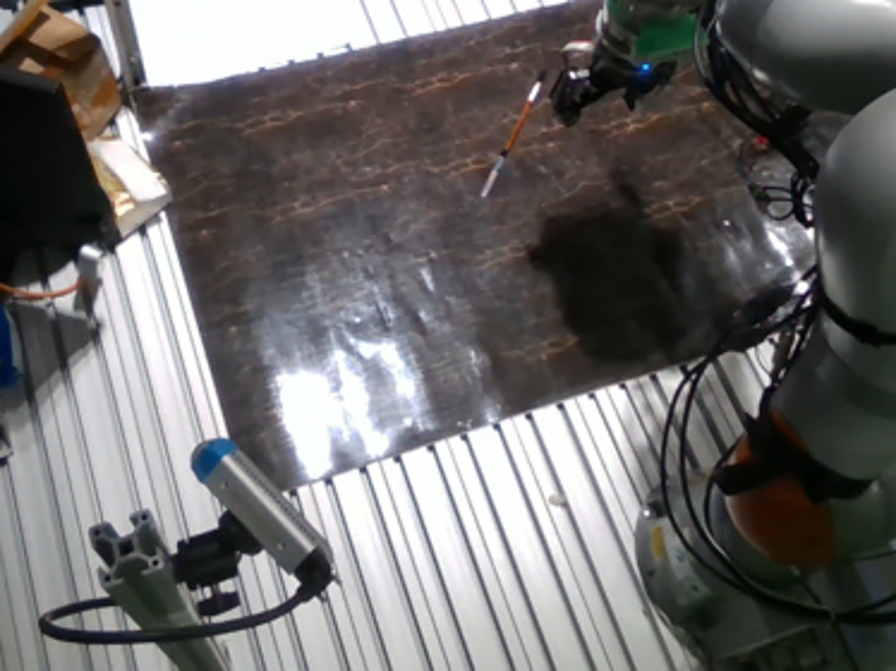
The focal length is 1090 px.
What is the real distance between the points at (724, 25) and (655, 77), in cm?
40.7
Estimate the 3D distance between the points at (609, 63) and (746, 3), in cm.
33.8
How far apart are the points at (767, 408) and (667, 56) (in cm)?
47.5
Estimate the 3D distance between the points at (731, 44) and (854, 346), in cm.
26.5
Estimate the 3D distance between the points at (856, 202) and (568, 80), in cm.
54.9
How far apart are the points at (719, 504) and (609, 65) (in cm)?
48.9
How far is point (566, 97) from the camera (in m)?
1.25
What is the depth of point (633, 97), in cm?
134.0
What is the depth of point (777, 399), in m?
0.95
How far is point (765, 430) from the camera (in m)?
0.96
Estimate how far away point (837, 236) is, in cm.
75.8
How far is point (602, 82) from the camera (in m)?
1.26
